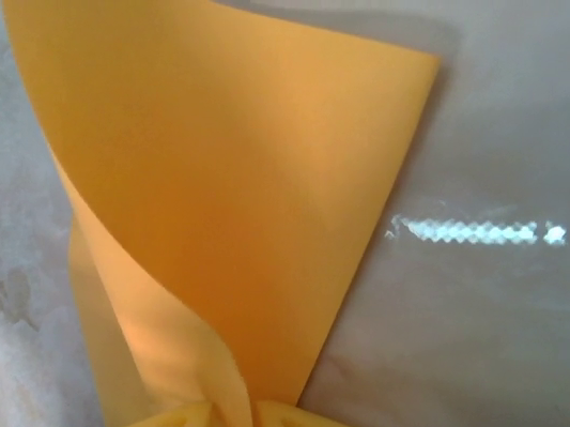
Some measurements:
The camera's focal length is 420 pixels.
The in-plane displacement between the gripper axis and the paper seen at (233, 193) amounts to 1 millimeter left and 48 millimeters up.
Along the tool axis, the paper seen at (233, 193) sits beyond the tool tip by 14 millimeters.
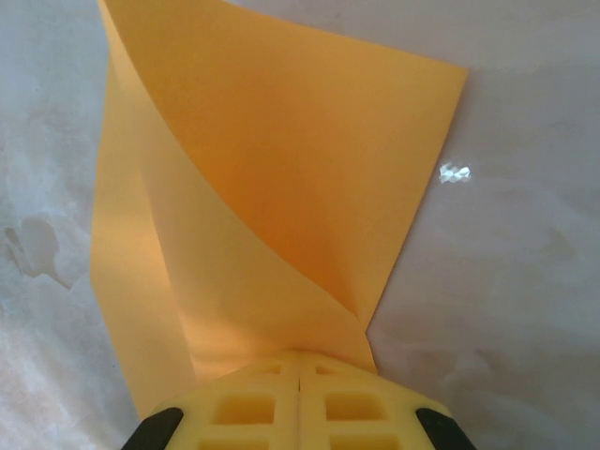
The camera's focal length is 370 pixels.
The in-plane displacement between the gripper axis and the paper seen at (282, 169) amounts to 5 millimeters left and 48 millimeters up.
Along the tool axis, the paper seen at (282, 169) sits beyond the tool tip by 12 millimeters.
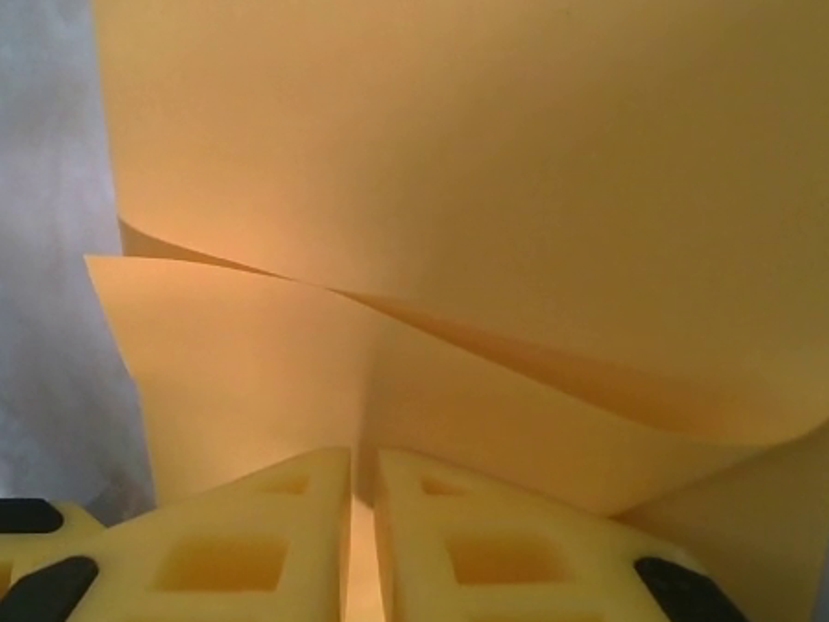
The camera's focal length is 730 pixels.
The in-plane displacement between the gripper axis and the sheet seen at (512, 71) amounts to 13 millimeters right and 54 millimeters up.
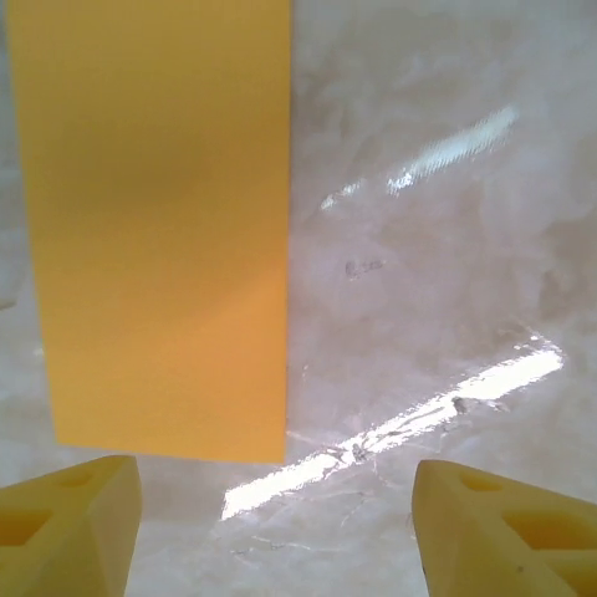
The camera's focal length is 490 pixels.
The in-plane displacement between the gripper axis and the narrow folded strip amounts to 46 millimeters left and 12 millimeters up.
